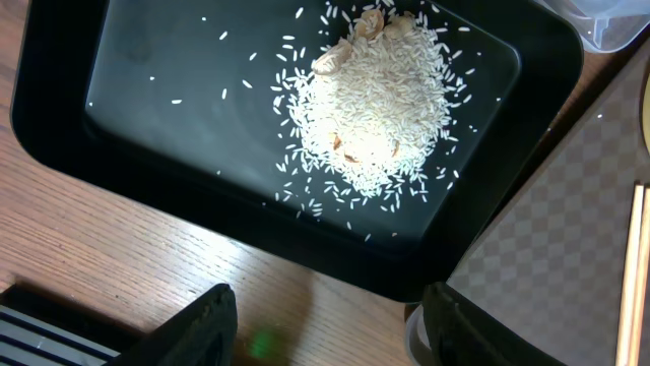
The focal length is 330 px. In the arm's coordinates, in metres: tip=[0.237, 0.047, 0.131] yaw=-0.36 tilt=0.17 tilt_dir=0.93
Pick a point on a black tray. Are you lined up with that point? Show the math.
Black tray: pixel (145, 146)
Going straight down, the gripper lands at: (316, 173)
Error right in the picture ~ -0.115 m
Error up in the picture ~ 0.018 m
Picture right, in the arm's axes = (cos(yaw), sin(yaw)) = (cos(-0.36), sin(-0.36)) = (0.936, -0.352)
Picture up, in the arm's axes = (-sin(yaw), cos(yaw)) = (0.352, 0.936)
Move = error right * picture right + error up * picture up = -0.115 * (0.936, -0.352) + 0.018 * (0.352, 0.936) = (-0.101, 0.057) m
Goal = tip + move = (0.237, 0.047) + (-0.101, 0.057) = (0.136, 0.104) m
Distance to move = sqrt((-0.101)**2 + 0.057**2) = 0.116 m
Lined up (within 0.02 m)? 0.116 >= 0.02, so no
